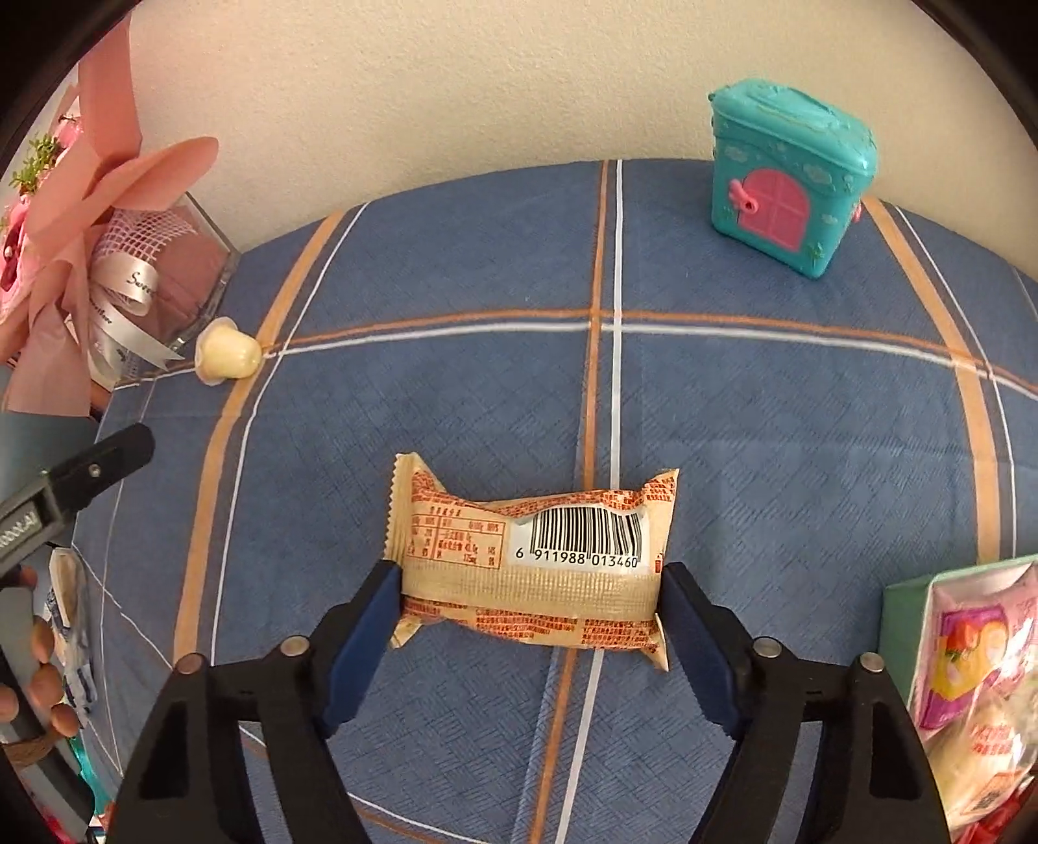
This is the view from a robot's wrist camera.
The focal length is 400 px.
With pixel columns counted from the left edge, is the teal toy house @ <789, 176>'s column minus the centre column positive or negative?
positive
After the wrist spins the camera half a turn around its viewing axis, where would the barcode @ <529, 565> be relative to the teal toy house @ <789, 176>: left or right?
right
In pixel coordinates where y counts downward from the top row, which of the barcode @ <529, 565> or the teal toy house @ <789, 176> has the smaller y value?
the teal toy house
